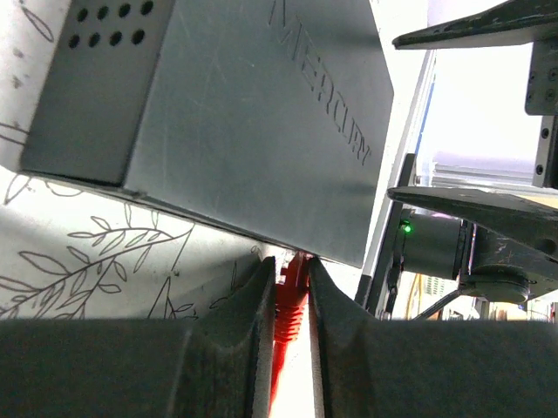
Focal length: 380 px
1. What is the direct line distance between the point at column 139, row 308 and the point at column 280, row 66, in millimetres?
68 millimetres.
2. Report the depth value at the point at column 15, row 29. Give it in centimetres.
6.2 centimetres.
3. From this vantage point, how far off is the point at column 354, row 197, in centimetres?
15.9 centimetres.
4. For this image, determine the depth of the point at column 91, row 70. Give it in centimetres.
6.2 centimetres.
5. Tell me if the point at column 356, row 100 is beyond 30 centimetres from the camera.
No.
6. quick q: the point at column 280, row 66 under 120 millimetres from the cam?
Yes.
